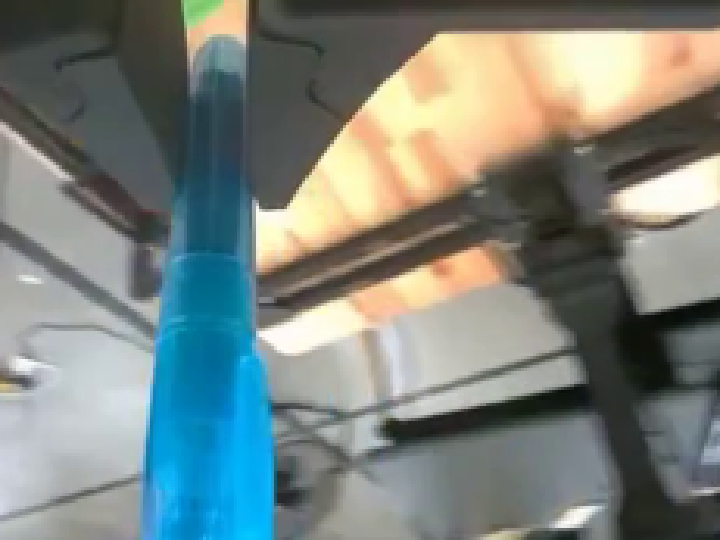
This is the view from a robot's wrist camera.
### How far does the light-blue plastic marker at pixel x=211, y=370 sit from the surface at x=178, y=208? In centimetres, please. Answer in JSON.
{"result_cm": 2.5}

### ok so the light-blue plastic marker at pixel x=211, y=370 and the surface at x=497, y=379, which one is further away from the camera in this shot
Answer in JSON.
{"result": "surface at x=497, y=379"}

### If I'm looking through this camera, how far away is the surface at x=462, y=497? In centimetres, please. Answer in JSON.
{"result_cm": 116.2}

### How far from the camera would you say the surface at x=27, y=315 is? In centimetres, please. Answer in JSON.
{"result_cm": 235.0}

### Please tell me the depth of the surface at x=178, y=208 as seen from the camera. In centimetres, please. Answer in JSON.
{"result_cm": 9.4}

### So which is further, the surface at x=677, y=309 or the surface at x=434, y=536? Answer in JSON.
{"result": "surface at x=434, y=536"}

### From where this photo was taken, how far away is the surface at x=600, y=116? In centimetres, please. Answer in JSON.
{"result_cm": 71.7}

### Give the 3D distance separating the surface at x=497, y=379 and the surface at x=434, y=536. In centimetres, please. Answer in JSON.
{"result_cm": 186.0}

